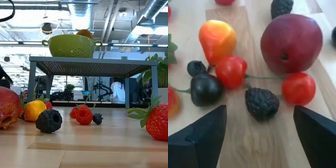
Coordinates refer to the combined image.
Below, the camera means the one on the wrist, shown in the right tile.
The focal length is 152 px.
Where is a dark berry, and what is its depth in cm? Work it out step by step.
Position in the image: (261, 102)
Endpoints: (245, 104), (279, 104)
Size in the image = 279 - 245 = 34 px
Actual size ≈ 2.5 cm
Depth = focal length × actual size / size in the image = 152 × 2.5 / 34 = 11.2 cm
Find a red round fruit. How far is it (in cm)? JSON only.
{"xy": [291, 36], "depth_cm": 10.6}
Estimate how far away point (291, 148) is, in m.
0.108
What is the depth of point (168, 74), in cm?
13.3
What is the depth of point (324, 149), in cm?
7.2
